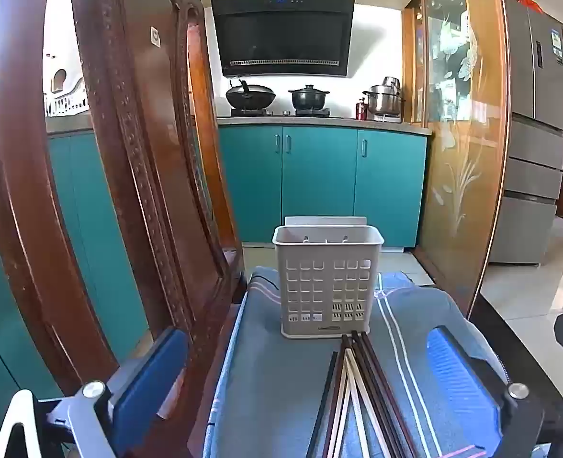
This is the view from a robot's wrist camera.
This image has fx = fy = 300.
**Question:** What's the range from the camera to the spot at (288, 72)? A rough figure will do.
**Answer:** 188 centimetres

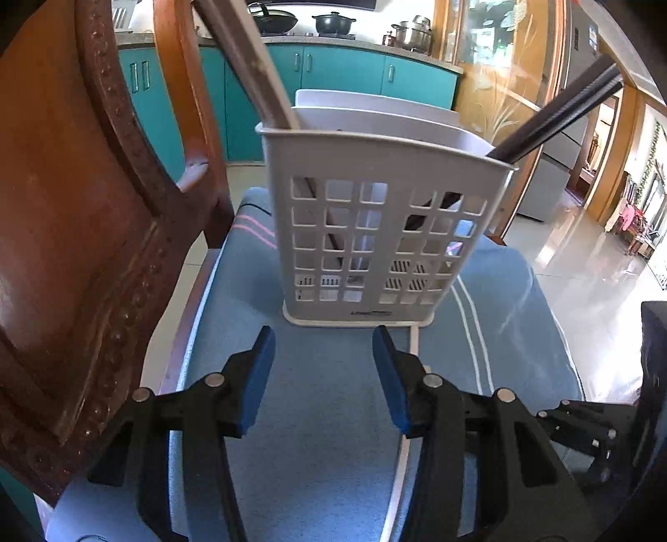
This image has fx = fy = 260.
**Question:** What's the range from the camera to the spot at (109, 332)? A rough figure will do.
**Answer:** 9 centimetres

